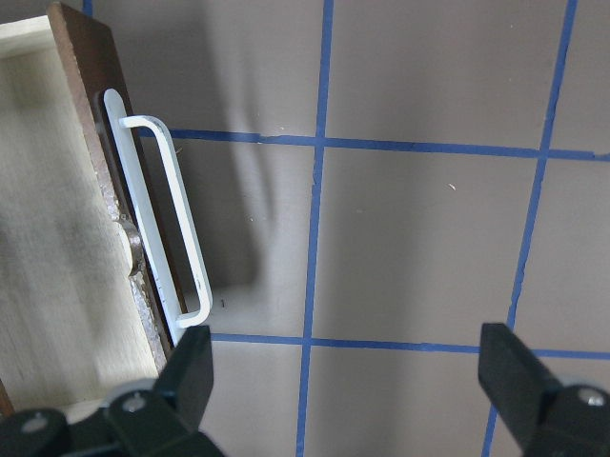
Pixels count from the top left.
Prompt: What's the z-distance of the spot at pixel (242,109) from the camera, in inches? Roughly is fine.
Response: 18 in

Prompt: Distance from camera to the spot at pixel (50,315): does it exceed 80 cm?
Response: nope

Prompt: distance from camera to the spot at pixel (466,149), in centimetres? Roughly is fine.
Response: 47 cm

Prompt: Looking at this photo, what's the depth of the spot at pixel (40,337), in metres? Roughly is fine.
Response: 0.43 m

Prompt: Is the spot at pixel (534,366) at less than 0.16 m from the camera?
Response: yep

